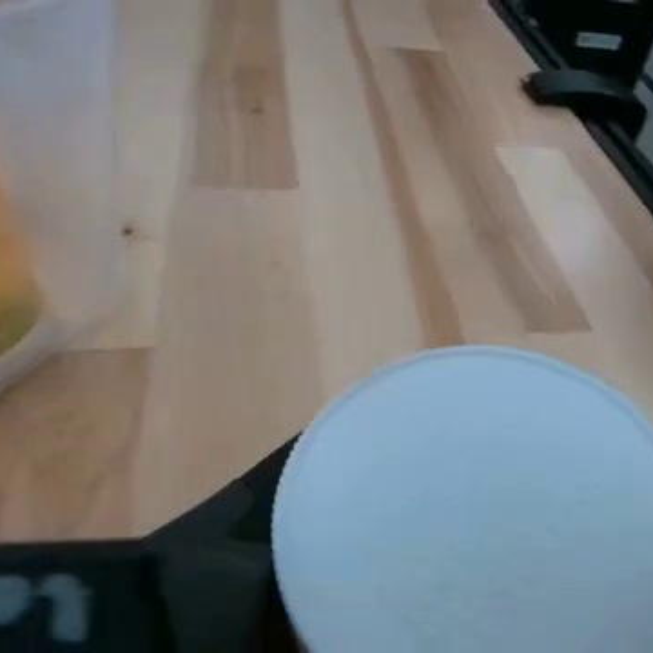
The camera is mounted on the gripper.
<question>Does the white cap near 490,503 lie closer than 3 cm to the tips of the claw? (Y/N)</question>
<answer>N</answer>
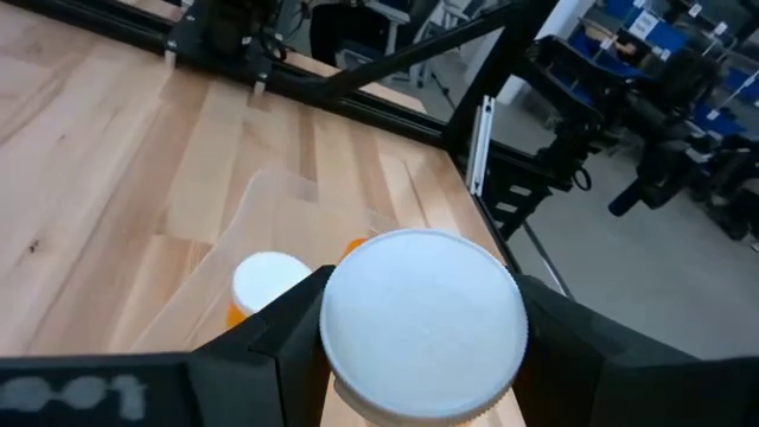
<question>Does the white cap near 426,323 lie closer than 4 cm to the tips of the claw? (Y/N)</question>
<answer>Y</answer>
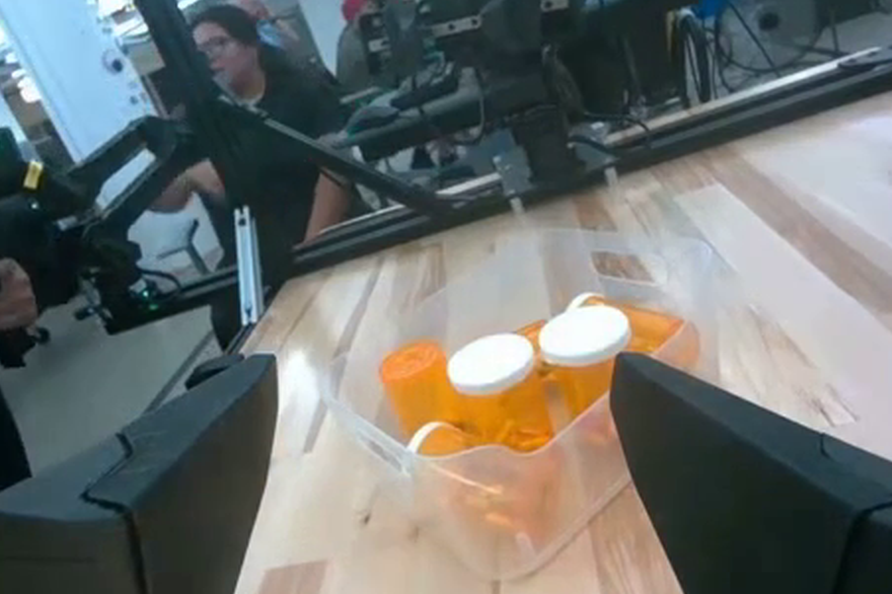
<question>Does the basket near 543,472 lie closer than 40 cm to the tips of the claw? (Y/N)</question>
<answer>Y</answer>
